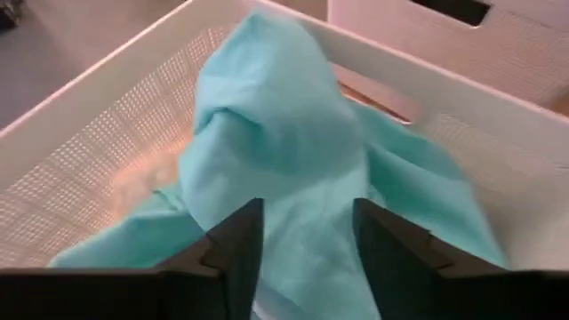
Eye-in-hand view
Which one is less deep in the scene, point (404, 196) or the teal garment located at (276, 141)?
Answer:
The teal garment located at (276, 141) is in front.
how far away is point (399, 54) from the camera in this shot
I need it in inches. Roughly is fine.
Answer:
Roughly 7 in.
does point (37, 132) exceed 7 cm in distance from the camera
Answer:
Yes
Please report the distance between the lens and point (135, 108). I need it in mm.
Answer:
That's 218 mm.
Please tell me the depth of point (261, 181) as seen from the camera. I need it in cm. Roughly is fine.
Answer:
Close to 17 cm.
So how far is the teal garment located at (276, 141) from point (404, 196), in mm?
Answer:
I'd say 93 mm.
